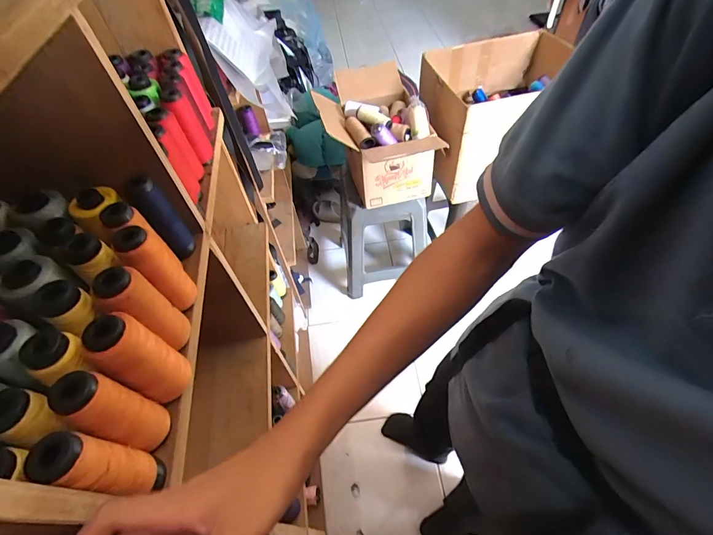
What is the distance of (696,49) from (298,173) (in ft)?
5.090

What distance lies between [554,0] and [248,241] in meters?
2.065

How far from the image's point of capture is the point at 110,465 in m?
0.269

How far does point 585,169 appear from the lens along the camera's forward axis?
23.0 centimetres

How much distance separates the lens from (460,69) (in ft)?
4.089

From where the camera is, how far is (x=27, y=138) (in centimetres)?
37.7

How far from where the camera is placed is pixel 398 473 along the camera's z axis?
46.19 inches

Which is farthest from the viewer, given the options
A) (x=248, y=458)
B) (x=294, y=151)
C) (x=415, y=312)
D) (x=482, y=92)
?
(x=294, y=151)

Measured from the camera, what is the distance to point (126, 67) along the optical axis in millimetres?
569

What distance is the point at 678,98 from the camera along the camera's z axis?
0.626 ft

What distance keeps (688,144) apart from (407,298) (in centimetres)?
20.0

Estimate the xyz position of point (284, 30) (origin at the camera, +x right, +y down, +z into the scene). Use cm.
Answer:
(-31.7, -105.0, 162.3)

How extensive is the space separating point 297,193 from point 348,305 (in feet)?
2.035

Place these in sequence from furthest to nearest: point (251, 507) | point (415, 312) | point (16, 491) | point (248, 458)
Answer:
point (415, 312)
point (248, 458)
point (251, 507)
point (16, 491)

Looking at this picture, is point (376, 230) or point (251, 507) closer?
point (251, 507)

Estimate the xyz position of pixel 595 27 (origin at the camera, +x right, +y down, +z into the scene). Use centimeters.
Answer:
(15.2, -15.2, 23.2)

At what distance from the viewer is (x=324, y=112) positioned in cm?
99.3

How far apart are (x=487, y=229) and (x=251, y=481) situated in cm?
26.7

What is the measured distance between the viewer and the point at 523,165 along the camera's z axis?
26.7 centimetres

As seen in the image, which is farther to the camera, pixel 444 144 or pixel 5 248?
pixel 444 144

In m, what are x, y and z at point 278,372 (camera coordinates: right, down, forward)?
(-0.194, 0.264, 0.917)

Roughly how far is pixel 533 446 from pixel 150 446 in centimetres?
35.0

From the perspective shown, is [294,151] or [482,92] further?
[294,151]
